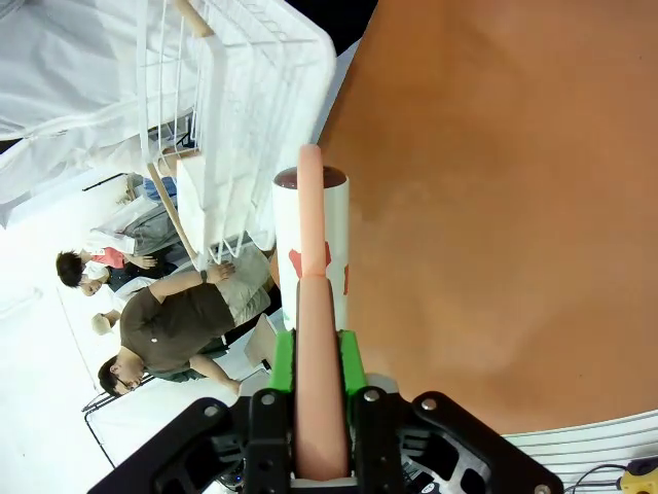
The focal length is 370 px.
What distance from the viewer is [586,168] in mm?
288

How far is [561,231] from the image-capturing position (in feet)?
1.114

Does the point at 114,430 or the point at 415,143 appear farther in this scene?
the point at 114,430

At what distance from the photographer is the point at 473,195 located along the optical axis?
424 millimetres

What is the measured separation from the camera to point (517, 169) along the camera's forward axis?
358mm

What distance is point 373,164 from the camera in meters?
0.558

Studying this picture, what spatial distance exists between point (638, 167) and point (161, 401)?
3.372 m

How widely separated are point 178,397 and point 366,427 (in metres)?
3.286

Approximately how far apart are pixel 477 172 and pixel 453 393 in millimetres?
408

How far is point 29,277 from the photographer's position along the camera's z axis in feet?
11.135

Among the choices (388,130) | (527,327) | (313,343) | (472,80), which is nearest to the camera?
(313,343)

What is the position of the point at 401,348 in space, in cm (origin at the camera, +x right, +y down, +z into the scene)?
(14.2, 18.5, 71.3)

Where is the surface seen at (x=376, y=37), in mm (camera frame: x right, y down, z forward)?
(63, -288, 437)

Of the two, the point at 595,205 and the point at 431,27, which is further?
the point at 431,27

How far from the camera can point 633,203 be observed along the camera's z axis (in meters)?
0.257

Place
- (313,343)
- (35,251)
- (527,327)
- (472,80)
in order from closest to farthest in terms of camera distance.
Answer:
(313,343) < (472,80) < (527,327) < (35,251)

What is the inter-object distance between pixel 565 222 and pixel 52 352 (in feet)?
14.504

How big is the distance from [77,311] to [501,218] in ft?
14.157

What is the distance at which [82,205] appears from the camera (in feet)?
12.429

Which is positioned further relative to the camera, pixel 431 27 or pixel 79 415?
pixel 79 415

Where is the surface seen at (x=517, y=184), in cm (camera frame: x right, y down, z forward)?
(20.4, -7.5, 36.5)

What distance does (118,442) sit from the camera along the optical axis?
256.1cm

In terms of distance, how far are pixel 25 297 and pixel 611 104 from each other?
16.022ft
